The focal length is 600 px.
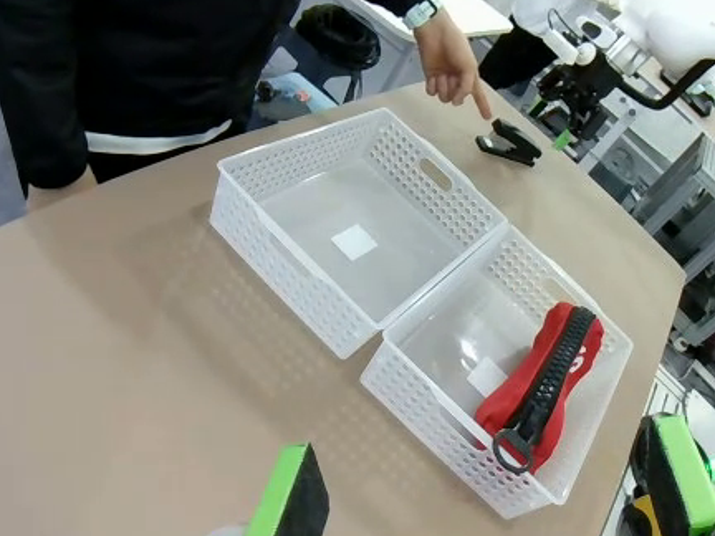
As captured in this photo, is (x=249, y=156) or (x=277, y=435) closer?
(x=277, y=435)

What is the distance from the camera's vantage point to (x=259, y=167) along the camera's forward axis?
59.0 centimetres

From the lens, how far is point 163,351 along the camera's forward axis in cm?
47.8

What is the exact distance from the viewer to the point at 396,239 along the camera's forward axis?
69.9cm

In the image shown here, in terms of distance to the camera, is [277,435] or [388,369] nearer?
[277,435]

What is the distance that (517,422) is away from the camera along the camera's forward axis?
0.49m

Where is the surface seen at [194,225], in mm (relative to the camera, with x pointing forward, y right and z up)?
(576, -161, 41)

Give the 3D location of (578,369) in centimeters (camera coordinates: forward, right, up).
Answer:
(60.0, 23.3, -10.8)

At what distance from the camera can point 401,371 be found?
1.636 ft

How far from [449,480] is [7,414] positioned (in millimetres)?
377

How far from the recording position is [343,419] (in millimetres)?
514

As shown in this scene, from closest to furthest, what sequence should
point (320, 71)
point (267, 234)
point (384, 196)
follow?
1. point (267, 234)
2. point (384, 196)
3. point (320, 71)

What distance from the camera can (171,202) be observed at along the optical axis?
581 millimetres

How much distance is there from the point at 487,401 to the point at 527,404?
2.73 inches

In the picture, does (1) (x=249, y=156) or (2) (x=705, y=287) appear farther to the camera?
(2) (x=705, y=287)

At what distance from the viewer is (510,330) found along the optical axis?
0.69m

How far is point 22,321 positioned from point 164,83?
325mm

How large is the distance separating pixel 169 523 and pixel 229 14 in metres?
0.49

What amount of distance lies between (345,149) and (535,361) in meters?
0.33

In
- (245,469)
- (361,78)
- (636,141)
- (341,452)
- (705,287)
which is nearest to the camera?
(245,469)

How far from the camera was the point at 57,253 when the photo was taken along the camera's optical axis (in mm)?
484

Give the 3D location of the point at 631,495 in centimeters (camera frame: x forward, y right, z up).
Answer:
(78.1, 40.0, -34.0)

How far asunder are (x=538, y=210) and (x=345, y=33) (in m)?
1.31
